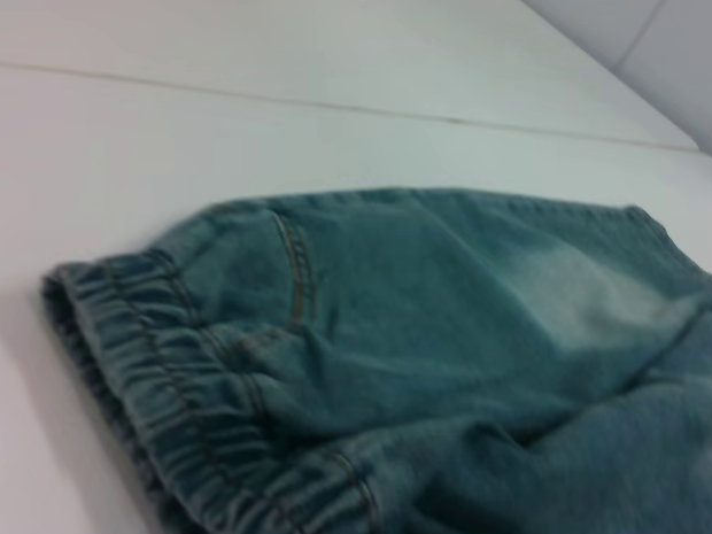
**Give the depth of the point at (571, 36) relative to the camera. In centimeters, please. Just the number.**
103.2

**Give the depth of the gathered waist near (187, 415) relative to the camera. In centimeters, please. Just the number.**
20.8

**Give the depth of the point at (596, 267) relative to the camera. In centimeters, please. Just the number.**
46.4

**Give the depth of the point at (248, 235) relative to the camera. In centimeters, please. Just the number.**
28.9

